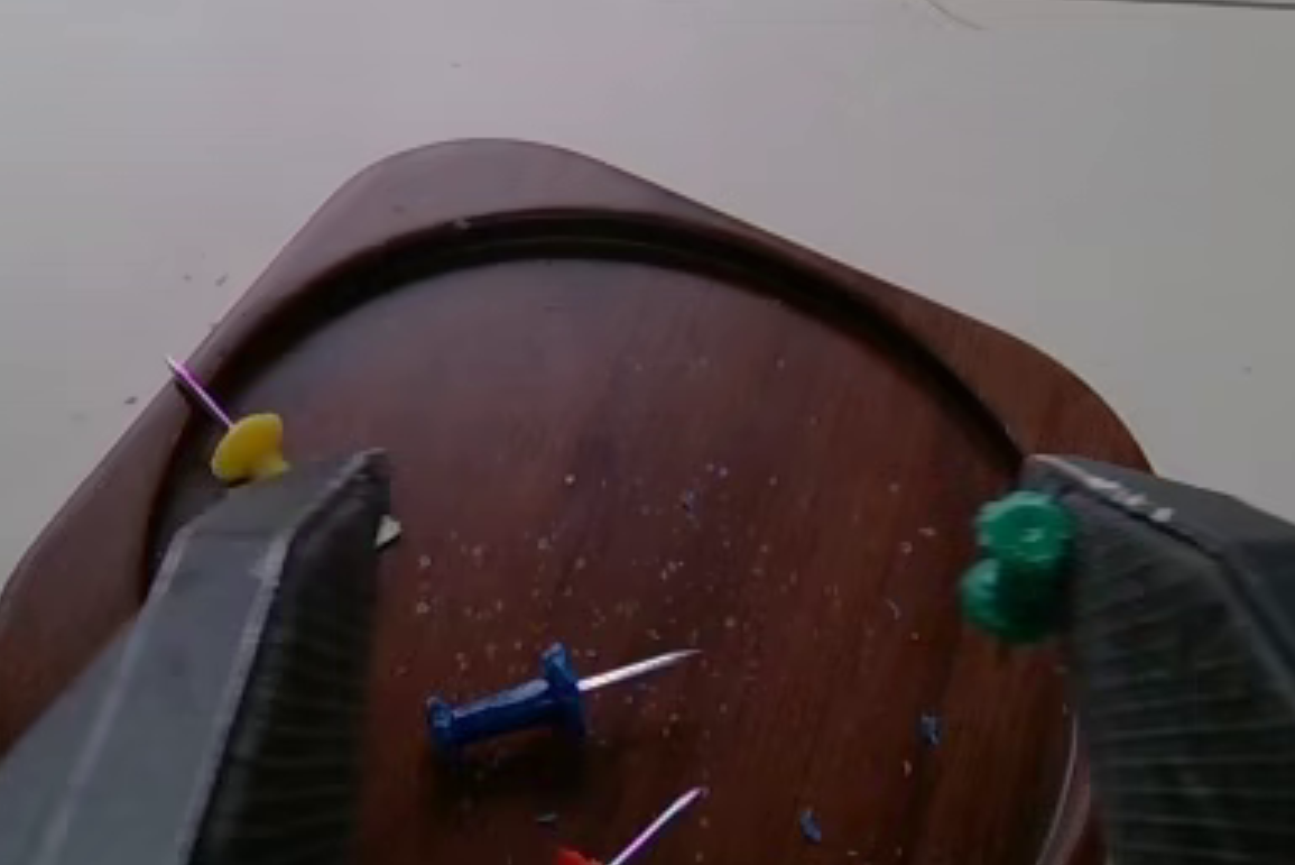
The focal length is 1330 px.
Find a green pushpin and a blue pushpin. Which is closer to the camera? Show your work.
Green pushpin: at (1024, 533), depth ≈ 9.7 cm
Blue pushpin: at (546, 701), depth ≈ 12.4 cm
Depths: 9.7 < 12.4
Closer: green pushpin
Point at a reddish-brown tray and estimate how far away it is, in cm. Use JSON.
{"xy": [674, 432], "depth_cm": 14.3}
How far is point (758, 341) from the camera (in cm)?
15.0
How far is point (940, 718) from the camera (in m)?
0.128
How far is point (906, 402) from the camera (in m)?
0.147
